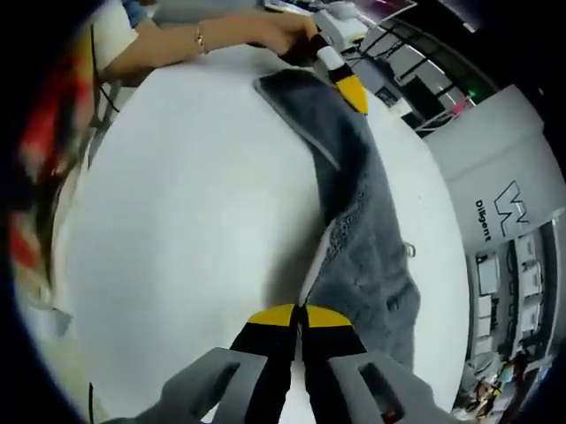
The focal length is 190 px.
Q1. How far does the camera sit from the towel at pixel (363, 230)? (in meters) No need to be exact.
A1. 0.22 meters

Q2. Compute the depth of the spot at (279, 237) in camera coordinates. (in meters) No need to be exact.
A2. 0.17 meters

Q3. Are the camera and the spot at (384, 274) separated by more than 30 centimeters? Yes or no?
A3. No

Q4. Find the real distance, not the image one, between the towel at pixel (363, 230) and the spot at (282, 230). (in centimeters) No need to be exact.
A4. 10 centimeters

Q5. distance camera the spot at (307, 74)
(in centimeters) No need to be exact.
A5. 31 centimeters

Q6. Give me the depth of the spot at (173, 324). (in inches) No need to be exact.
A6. 4 inches

